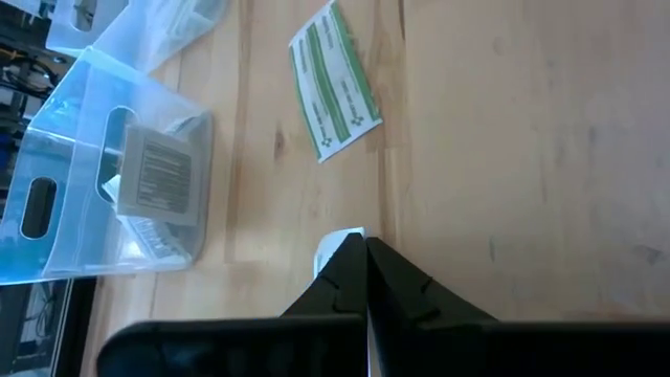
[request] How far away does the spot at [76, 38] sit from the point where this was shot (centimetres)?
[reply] 34 cm
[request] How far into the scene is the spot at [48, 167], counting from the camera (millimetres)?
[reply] 314 mm
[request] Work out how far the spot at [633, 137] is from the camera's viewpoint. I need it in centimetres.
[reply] 10 cm
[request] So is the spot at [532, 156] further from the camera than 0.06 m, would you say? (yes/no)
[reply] yes
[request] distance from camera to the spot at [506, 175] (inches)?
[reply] 5 in
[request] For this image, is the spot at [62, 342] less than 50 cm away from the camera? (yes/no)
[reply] yes
